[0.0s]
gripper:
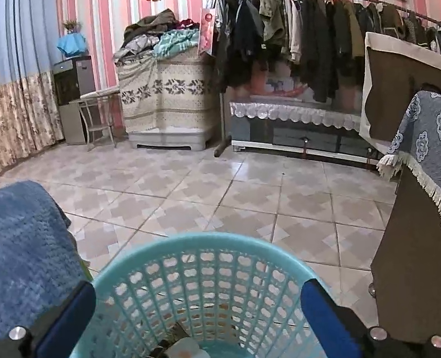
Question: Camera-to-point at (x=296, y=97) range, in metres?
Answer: roughly 2.01 metres

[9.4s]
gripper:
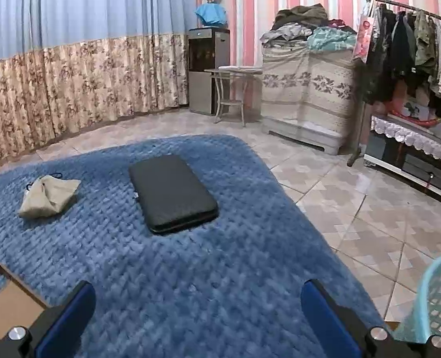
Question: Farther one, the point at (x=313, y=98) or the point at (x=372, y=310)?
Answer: the point at (x=313, y=98)

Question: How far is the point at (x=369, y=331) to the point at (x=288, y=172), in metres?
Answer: roughly 1.53 metres

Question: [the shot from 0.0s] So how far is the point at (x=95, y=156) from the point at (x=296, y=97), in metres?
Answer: roughly 1.89 metres

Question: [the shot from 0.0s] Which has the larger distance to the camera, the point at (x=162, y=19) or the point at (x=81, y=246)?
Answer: the point at (x=162, y=19)

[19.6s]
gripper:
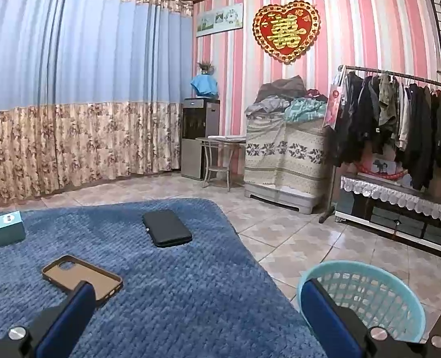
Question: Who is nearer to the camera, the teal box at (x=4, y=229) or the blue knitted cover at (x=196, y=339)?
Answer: the blue knitted cover

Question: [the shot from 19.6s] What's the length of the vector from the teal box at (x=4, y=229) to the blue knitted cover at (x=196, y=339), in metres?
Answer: roughly 0.48 metres

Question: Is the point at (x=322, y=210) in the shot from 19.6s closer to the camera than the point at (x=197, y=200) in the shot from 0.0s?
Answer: no

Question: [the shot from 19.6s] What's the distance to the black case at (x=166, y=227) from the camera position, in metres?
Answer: roughly 0.53 metres

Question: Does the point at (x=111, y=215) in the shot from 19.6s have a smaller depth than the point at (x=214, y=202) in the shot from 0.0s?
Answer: yes

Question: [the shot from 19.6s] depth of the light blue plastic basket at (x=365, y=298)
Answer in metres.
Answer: roughly 0.42 metres

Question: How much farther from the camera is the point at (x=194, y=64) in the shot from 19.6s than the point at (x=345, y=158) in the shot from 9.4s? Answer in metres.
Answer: 1.45 metres

